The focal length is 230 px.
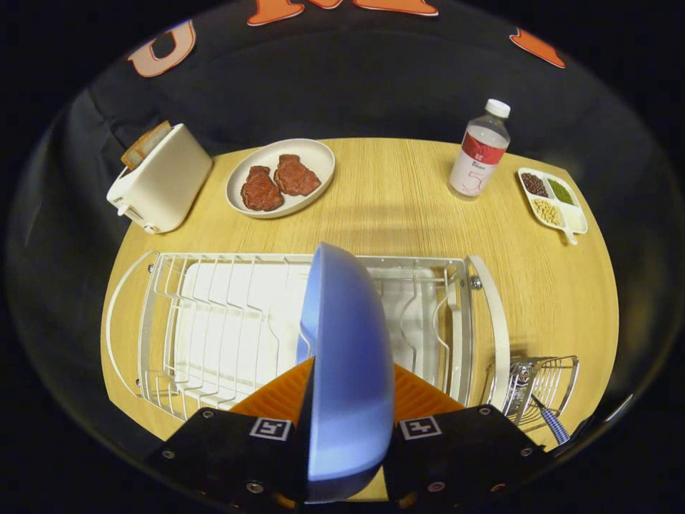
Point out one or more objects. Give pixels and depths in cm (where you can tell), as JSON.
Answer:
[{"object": "white dish rack", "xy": [224, 321], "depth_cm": 26.6}, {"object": "wire basket", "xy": [541, 382]}, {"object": "spoon", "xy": [551, 421]}, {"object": "blue plate", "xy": [344, 371]}]

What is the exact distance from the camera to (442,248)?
0.286m

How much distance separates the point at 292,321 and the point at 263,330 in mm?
40

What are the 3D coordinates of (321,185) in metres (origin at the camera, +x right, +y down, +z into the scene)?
(-0.030, -0.117, 0.318)

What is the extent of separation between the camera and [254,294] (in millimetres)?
279

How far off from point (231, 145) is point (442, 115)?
0.515 m

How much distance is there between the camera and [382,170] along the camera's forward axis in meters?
0.358

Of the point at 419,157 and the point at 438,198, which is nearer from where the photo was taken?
the point at 438,198

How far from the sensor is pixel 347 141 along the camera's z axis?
0.404 m

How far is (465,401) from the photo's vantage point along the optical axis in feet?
0.477

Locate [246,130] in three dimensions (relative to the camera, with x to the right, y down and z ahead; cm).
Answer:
(-23.4, -35.7, 45.7)

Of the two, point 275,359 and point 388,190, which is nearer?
point 275,359

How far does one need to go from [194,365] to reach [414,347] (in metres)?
0.293

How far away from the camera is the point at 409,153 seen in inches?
14.67

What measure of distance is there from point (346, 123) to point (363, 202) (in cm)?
25.2

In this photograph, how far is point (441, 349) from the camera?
22.8 centimetres

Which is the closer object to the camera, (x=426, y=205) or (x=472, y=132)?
(x=472, y=132)

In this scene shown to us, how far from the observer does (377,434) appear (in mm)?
59
